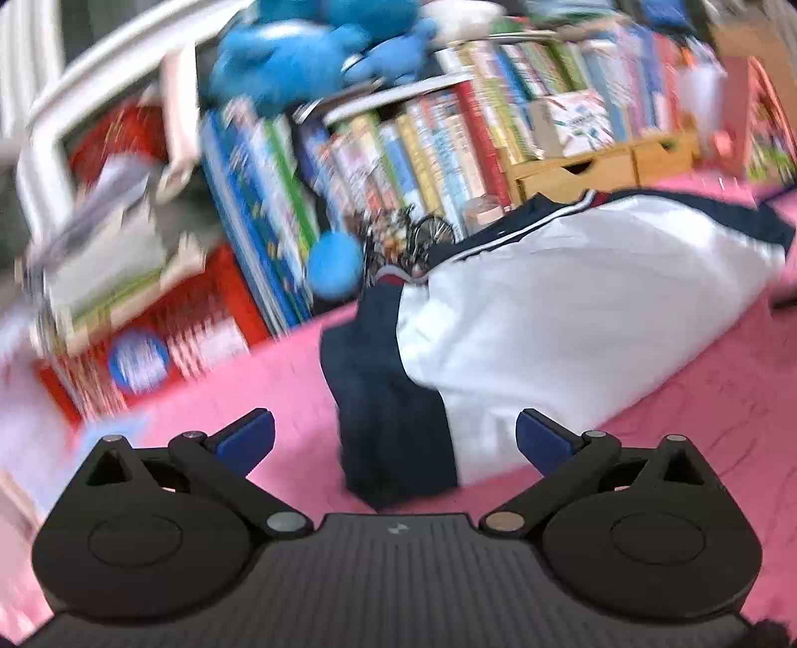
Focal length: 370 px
Which has the larger depth value, the small wooden drawer box at pixel (671,156) or the red crate at pixel (211,300)?
=> My answer is the small wooden drawer box.
Verify: width of the blue ball at pixel (336,257) > 150 mm? (yes/no)
=> No.
If you stretched a string from the red crate at pixel (211,300) straight to the small wooden drawer box at pixel (671,156), how long would it be?
=> I'd say 744 mm.
